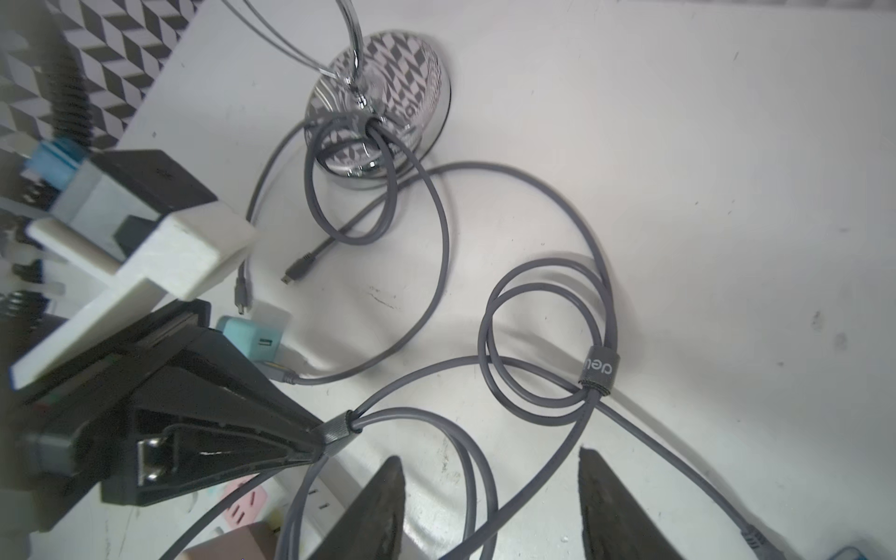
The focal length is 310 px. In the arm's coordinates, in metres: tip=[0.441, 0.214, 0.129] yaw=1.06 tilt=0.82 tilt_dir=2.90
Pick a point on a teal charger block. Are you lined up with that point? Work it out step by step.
Teal charger block: at (256, 341)
Where the gripper would land if lowered vertically: (516, 435)
Gap right in the picture ≈ -0.202 m
Gap up in the picture ≈ 0.059 m
Picture right, in the arm's axes = (cos(yaw), sin(yaw)) = (cos(1.06), sin(1.06)) = (0.489, 0.872)
Picture up, in the arm's axes = (-sin(yaw), cos(yaw)) = (-0.872, 0.489)
Move = gap right × picture right + gap up × picture up = -0.202 × (0.489, 0.872) + 0.059 × (-0.872, 0.489) = (-0.150, -0.147) m
New position = tip + move = (0.441, 0.214) + (-0.150, -0.147) = (0.291, 0.067) m
Distance to move = √((-0.150)² + (-0.147)²) = 0.210 m
Lined up (within 0.02 m)? 0.210 ≥ 0.02, so no
